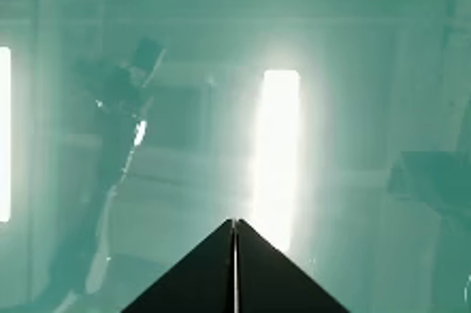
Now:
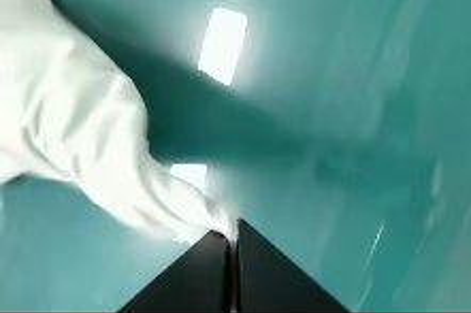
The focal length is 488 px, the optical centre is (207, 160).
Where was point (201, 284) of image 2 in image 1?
on the gripper
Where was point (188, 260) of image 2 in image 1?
on the gripper
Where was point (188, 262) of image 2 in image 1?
on the gripper
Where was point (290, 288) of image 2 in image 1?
on the gripper
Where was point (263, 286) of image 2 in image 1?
on the gripper
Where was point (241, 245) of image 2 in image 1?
on the gripper
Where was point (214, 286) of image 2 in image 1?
on the gripper
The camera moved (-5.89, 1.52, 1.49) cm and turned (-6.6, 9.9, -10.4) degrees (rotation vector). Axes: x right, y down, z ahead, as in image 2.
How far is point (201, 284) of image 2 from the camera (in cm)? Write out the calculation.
Match in image 1: it moves with the camera, so can't triangulate
Depth by eye ≈ 11.7 cm
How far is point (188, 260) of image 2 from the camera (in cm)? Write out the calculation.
Match in image 1: it moves with the camera, so can't triangulate
Depth by eye ≈ 13.2 cm
